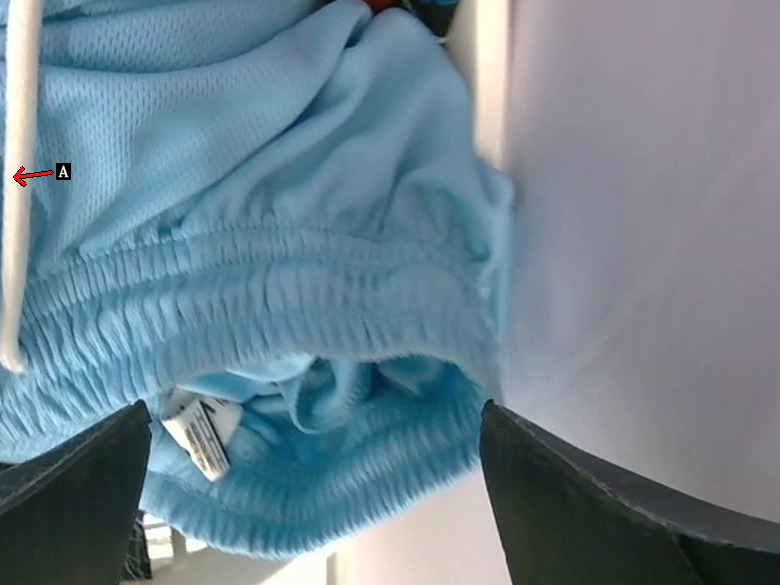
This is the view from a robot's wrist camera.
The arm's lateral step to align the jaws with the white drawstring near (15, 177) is 2.5 in to the left.
